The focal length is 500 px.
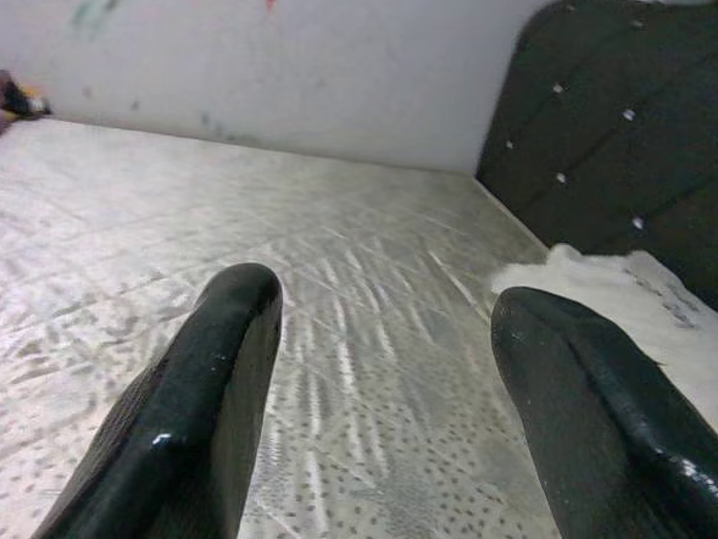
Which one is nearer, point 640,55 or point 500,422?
point 500,422

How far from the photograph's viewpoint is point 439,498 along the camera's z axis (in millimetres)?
544

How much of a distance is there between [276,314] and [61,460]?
0.512 m

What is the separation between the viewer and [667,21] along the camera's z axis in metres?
0.960

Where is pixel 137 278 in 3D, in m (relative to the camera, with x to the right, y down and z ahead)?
(-0.349, 0.014, 0.774)

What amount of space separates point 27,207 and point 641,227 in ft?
3.758

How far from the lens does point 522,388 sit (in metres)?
0.094

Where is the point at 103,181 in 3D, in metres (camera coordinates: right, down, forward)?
(-0.543, -0.187, 1.042)

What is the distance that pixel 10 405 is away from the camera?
1.754 feet

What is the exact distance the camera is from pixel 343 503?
51.4 cm

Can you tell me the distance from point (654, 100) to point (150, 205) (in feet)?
3.299

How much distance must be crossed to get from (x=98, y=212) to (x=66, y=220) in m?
0.058

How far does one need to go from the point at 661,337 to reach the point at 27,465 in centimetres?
73.7

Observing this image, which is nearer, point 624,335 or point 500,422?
point 624,335

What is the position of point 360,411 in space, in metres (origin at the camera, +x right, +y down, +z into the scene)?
(0.001, 0.180, 0.629)

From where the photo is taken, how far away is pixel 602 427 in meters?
0.066

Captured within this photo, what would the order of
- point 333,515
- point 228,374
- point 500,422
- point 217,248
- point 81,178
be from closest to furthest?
point 228,374
point 333,515
point 500,422
point 217,248
point 81,178

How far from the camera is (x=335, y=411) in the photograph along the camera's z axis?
0.621 m

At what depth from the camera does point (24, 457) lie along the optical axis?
0.488 m

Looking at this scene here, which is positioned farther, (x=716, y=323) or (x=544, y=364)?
(x=716, y=323)

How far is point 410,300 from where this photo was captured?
2.897 ft

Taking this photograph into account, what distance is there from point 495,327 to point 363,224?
101.7 cm

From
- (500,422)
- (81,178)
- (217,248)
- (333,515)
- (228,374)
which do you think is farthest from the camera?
(81,178)
